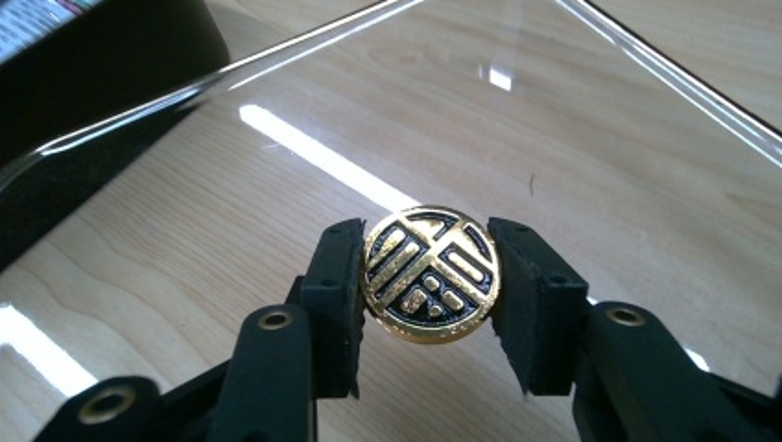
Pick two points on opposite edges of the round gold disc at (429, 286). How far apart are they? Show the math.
True span: about 3.2 cm
Opposite edges: (429, 207), (429, 343)
Apparent span = 343 - 207 = 136 px
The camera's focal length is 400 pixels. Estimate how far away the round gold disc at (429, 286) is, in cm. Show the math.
Depth = focal length * true span / apparent span = 400 * 3.2 / 136 = 9.4 cm
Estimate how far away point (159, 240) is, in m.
0.171
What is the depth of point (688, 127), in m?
0.175
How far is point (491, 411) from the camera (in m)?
0.126
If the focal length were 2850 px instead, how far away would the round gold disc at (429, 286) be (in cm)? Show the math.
Depth = focal length * true span / apparent span = 2850 * 3.2 / 136 = 67.1 cm
